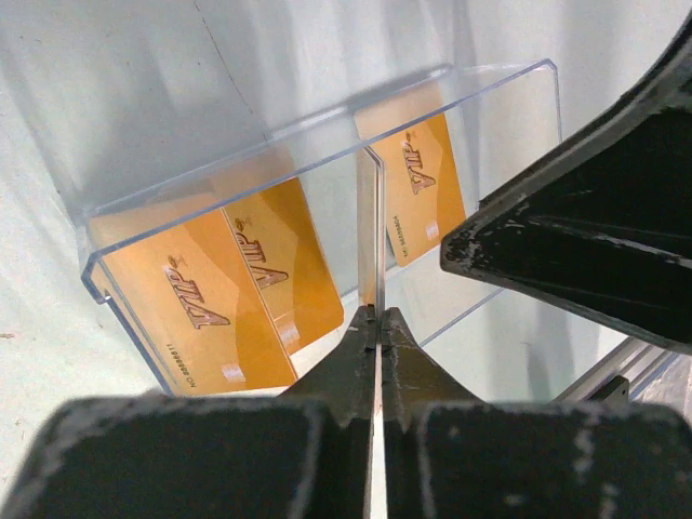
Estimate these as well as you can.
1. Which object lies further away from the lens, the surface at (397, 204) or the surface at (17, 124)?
the surface at (397, 204)
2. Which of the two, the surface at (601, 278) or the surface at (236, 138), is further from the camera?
the surface at (236, 138)
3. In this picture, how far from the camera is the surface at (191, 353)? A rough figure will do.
20 centimetres
